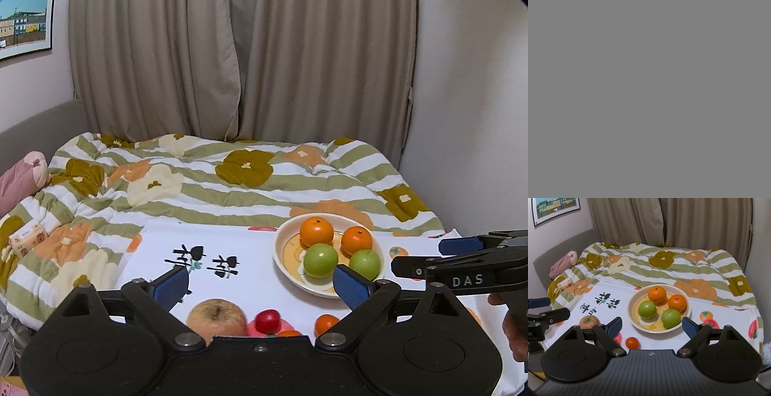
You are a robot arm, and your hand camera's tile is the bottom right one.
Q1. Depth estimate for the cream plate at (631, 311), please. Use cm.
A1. 34.7 centimeters, roughly.

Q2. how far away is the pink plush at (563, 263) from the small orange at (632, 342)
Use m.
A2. Close to 1.157 meters.

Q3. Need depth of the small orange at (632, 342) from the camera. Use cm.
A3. 25.4 centimeters or so.

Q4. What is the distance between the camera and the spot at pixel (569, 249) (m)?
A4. About 1.045 meters.

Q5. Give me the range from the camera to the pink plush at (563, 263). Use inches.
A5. It's 35.5 inches away.

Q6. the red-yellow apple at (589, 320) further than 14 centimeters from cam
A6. Yes.

